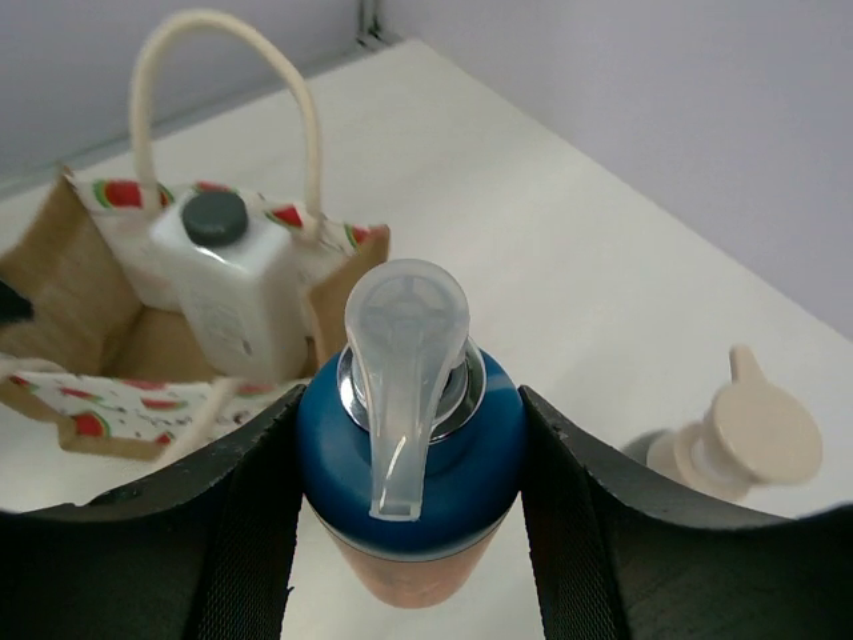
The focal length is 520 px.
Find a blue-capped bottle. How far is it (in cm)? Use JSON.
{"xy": [413, 432], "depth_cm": 9.2}
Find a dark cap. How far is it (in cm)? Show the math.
Pixel: (215, 216)
Edge pixels: (183, 223), (247, 215)
Span in the image = √((247 - 183)² + (223 - 215)²) = 64 px
Actual span ≈ 3.4 cm
Distance = focal length × actual span / span in the image = 520 × 3.4 / 64 = 27.6 cm
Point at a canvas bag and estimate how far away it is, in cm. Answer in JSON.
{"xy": [81, 266], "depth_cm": 33.8}
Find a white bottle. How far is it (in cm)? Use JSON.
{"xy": [227, 259], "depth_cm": 29.8}
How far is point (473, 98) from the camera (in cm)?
67.6
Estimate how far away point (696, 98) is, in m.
0.513
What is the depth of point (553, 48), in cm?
59.6
